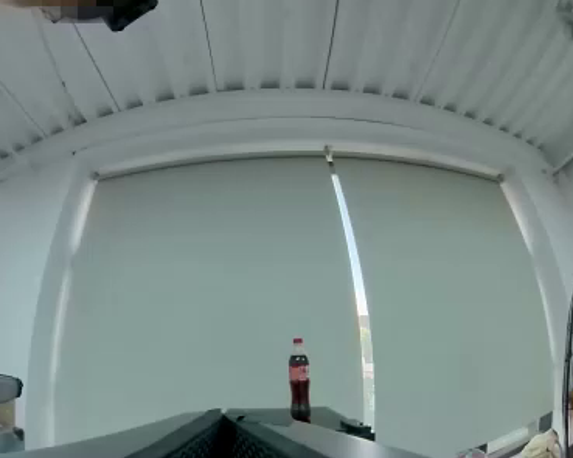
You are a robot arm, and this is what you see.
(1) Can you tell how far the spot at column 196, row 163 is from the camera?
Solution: The spot at column 196, row 163 has a depth from the camera of 1.58 m.
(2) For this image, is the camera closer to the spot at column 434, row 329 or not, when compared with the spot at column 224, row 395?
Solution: nope
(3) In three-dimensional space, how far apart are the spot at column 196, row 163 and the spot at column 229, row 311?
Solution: Measured in 3D, the distance from the spot at column 196, row 163 to the spot at column 229, row 311 is 1.06 m.
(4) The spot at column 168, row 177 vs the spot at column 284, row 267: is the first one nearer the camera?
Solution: nope
